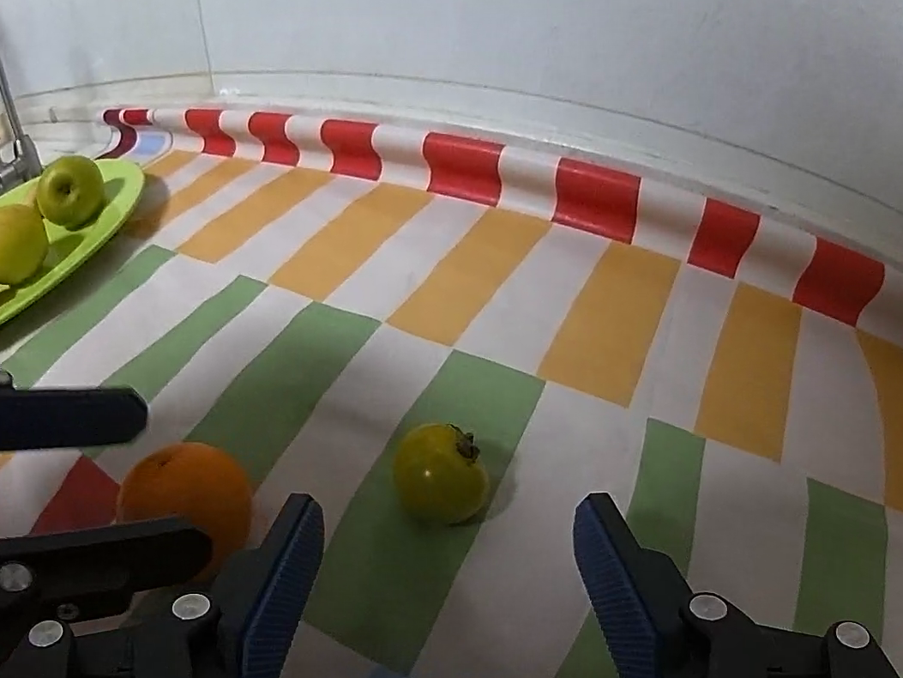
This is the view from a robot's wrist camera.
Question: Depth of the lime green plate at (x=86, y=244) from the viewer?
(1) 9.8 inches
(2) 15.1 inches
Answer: (1)

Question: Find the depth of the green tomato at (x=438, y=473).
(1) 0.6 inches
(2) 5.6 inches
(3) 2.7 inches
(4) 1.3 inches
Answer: (2)

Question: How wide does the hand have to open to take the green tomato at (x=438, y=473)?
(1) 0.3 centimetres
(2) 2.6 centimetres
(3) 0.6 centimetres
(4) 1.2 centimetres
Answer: (2)

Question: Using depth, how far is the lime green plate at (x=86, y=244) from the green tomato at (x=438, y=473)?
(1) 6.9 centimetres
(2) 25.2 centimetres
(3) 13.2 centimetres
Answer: (2)

